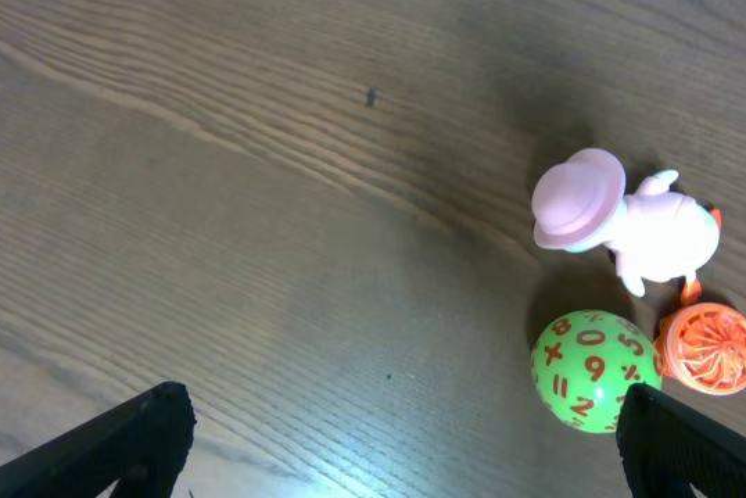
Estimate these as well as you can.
do i go right to grab the green numbered ball?
yes

What's the spacing between the jaw tips and the pink toy?
about 22.6 centimetres

What's the distance to the green numbered ball from the camera position?
about 22.6 centimetres

